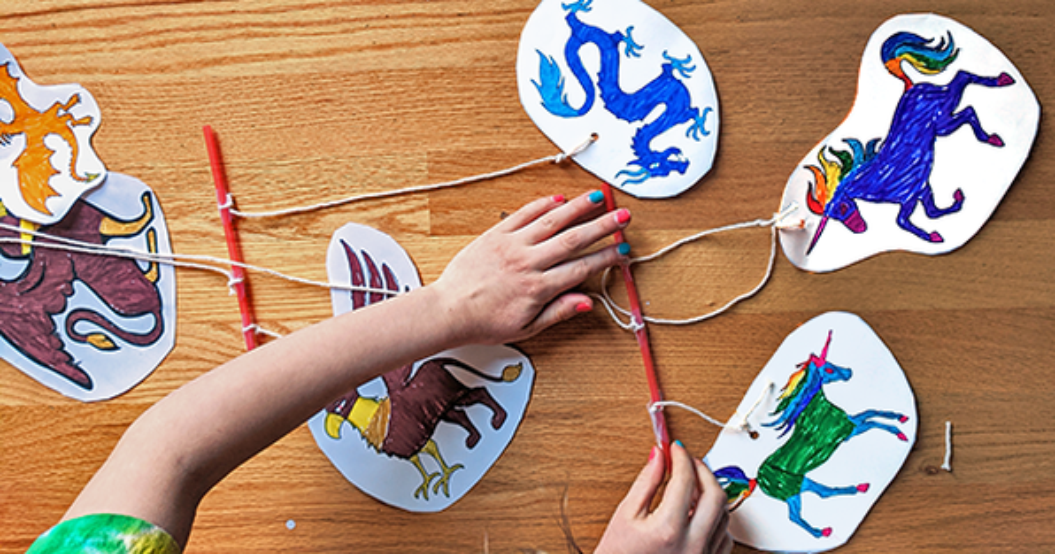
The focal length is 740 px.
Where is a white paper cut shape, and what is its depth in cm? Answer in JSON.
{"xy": [418, 400], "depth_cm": 43.2}
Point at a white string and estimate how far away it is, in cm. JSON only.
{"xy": [416, 188], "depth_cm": 43.0}
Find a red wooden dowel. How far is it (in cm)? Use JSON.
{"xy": [641, 335], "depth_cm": 43.0}
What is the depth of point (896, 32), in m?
0.427
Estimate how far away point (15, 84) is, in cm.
43.3
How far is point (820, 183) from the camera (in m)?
0.429
